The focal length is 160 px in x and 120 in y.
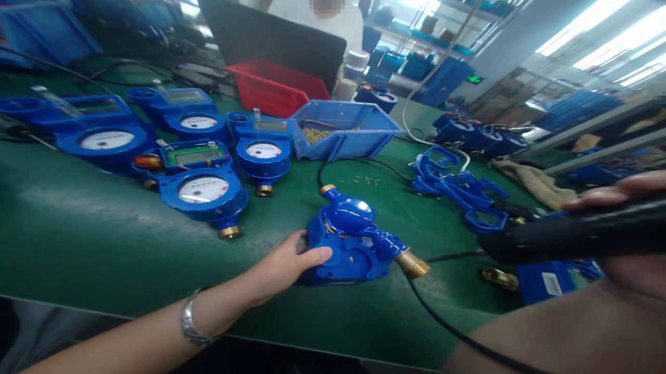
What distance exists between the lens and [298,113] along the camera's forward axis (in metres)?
0.41

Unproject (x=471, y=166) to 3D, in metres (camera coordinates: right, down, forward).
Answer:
(0.573, -0.110, 0.646)

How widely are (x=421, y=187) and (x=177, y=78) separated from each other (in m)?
0.80

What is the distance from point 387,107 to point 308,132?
1.127ft

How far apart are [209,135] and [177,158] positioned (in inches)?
3.56

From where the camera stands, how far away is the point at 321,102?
0.40 metres

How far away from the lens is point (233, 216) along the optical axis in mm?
259

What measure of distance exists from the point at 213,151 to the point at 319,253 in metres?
0.24

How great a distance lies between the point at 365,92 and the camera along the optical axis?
22.96 inches

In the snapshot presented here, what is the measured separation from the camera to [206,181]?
228 millimetres

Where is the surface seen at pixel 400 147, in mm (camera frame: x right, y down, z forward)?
(265, -187, 582)

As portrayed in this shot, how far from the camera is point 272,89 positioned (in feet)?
1.35

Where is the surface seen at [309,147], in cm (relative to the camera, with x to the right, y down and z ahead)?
(-3.5, -11.4, 35.7)

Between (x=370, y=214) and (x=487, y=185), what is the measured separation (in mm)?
487

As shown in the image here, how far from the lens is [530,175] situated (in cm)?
57.4

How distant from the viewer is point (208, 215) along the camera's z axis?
23.8 centimetres

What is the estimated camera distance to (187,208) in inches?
7.56
